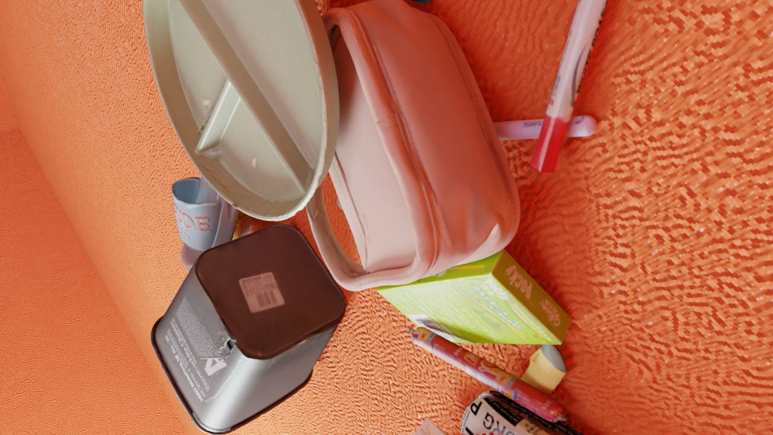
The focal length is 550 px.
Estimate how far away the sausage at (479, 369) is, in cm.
47.1
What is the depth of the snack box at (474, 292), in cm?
46.1
